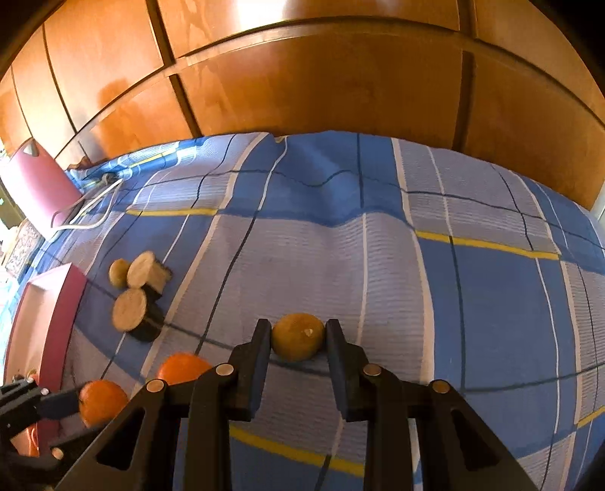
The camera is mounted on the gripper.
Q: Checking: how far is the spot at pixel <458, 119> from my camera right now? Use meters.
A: 0.195 meters
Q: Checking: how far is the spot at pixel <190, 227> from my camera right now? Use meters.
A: 0.201 meters
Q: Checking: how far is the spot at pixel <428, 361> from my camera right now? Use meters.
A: 0.092 meters
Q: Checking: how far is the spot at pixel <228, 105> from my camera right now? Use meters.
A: 0.261 meters
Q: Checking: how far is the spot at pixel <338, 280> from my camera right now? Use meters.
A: 0.143 meters
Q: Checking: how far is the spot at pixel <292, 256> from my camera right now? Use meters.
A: 0.163 meters
